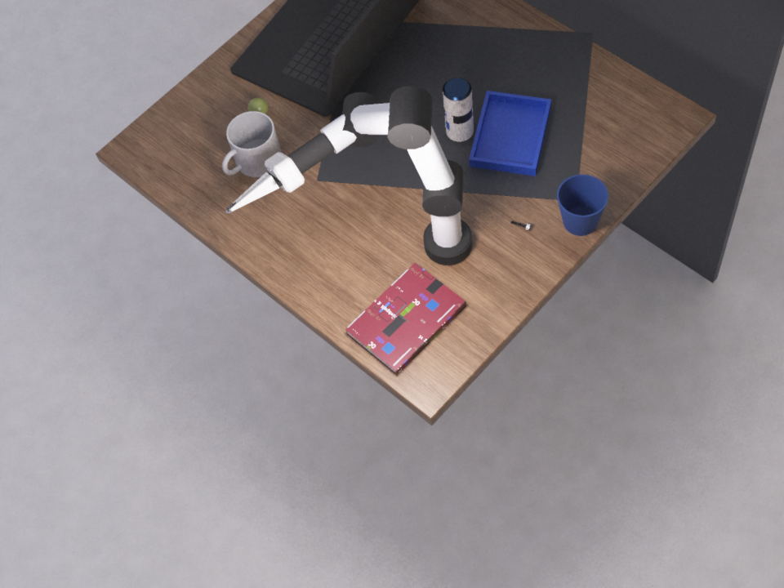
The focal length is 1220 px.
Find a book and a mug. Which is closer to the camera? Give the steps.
Book: at (406, 318), depth ~ 213.4 cm
Mug: at (251, 144), depth ~ 237.0 cm
Depths: 213.4 < 237.0
Answer: book
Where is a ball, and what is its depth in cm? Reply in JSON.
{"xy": [258, 105], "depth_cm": 237.2}
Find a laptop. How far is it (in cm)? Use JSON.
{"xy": [309, 45], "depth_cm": 246.8}
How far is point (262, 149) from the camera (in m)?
2.267
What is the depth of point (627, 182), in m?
2.253
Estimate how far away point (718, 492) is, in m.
2.854
